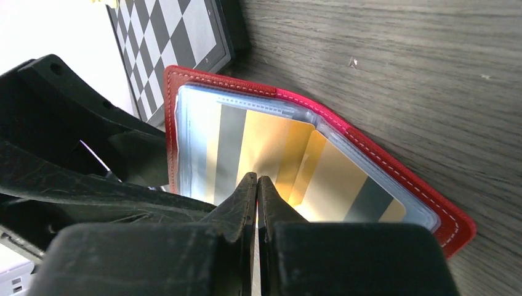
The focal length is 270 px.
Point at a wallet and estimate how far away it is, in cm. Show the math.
Location: (245, 126)
Opposite edges: (166, 127), (432, 188)
Apparent size = sqrt((432 - 166)**2 + (188 - 127)**2) = 273 px
Real size ~ 12.9 cm
Depth = focal length * real size / apparent size = 270 * 12.9 / 273 = 12.8 cm
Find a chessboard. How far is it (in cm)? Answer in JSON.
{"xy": [169, 32], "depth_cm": 21.4}
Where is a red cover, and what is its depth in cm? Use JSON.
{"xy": [455, 232], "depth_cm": 9.1}
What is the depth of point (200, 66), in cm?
18.3
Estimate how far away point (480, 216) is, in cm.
8.6
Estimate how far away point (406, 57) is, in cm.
9.2
